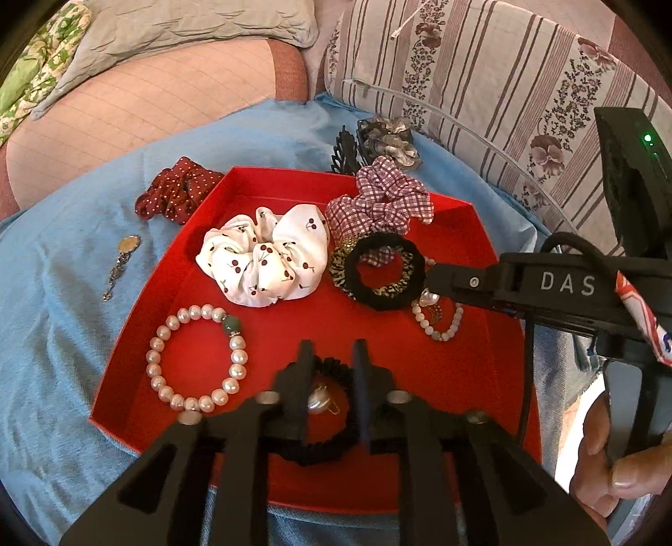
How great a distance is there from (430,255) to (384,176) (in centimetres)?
7.8

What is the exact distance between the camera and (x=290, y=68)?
44.1 cm

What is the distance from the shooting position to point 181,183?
0.207 metres

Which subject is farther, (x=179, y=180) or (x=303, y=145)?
(x=303, y=145)

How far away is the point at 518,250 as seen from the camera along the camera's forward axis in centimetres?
22.1

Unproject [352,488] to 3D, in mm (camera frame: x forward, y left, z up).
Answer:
(102, -10, -108)

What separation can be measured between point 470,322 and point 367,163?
0.199m

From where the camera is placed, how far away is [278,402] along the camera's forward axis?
7.7 centimetres

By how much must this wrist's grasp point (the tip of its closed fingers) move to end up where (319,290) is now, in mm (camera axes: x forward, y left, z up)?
(46, 10, 28)

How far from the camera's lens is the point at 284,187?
232mm

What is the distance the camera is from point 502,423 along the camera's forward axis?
0.119 metres

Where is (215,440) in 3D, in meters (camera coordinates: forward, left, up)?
(0.063, 0.037, -0.050)

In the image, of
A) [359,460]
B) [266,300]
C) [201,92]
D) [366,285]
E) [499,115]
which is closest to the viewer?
[359,460]

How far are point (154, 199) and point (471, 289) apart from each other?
0.264m

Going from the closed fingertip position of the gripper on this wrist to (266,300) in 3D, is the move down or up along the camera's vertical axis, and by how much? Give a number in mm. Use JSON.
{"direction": "up", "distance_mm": 22}

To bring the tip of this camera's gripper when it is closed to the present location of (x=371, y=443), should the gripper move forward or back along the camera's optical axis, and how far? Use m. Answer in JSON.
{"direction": "back", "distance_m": 0.066}

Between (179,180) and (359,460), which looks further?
(179,180)

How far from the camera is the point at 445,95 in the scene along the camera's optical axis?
0.316 metres

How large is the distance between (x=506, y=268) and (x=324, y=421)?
114 millimetres

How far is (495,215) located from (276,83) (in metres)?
0.517

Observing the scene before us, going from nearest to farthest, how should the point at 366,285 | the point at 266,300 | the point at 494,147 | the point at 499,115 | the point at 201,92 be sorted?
the point at 266,300 → the point at 366,285 → the point at 499,115 → the point at 494,147 → the point at 201,92

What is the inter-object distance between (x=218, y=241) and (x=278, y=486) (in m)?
0.144

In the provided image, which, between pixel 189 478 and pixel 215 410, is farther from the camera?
pixel 215 410

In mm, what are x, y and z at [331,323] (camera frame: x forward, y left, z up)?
(162, 2, -27)

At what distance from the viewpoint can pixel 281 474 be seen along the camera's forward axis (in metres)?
0.104

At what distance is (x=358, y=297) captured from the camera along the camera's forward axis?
166 millimetres

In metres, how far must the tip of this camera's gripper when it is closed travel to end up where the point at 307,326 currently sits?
0.033
